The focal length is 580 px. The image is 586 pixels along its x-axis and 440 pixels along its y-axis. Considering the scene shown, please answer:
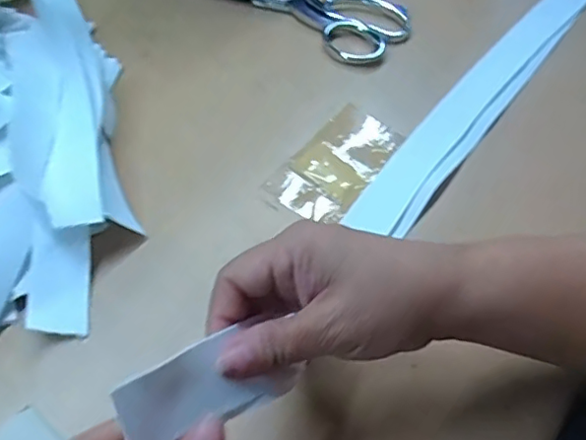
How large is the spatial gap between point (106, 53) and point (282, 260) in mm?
283

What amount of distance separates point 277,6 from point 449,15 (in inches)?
6.04

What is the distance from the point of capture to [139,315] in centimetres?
33.9

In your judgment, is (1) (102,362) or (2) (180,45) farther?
(2) (180,45)

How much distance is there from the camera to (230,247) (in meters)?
0.362

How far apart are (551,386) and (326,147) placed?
0.684 ft

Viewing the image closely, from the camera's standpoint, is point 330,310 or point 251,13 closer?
point 330,310

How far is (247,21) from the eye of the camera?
47.7 cm

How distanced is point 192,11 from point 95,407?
32.1 cm

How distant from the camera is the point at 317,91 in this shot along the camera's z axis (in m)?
0.434

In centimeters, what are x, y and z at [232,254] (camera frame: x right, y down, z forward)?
(-3.7, 2.1, 36.1)

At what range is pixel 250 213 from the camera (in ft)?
1.229

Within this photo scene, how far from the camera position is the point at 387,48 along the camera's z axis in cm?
45.9

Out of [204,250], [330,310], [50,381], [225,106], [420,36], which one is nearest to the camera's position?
[330,310]

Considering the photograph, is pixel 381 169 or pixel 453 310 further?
pixel 381 169

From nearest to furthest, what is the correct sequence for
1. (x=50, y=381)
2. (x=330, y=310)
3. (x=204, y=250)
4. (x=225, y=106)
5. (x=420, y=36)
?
(x=330, y=310), (x=50, y=381), (x=204, y=250), (x=225, y=106), (x=420, y=36)

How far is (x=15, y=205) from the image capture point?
344mm

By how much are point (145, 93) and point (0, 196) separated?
13.6 centimetres

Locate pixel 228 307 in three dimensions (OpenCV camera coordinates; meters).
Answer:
(-0.027, 0.037, 0.246)

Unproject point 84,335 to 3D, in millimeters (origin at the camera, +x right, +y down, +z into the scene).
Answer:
(-115, 64, 328)

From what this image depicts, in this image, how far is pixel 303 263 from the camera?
0.785ft

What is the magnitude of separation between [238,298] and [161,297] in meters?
0.114

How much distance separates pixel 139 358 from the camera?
0.326m
